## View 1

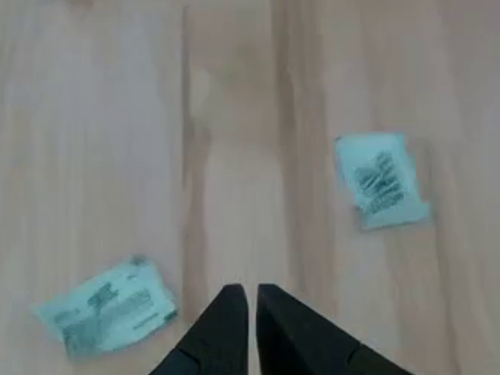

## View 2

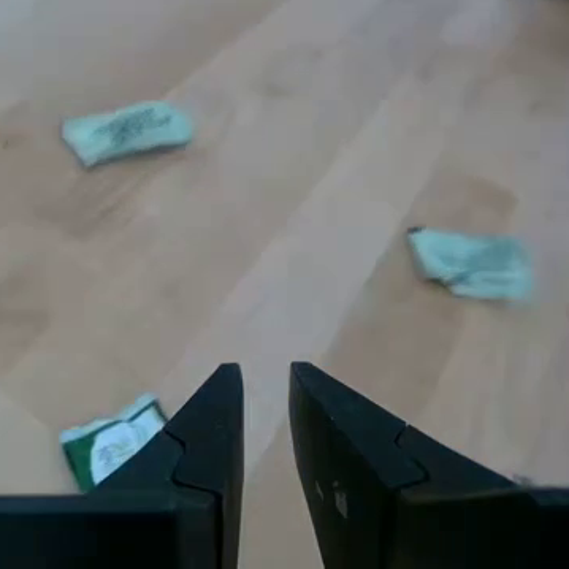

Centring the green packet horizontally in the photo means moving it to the right.
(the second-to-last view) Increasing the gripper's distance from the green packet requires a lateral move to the left.
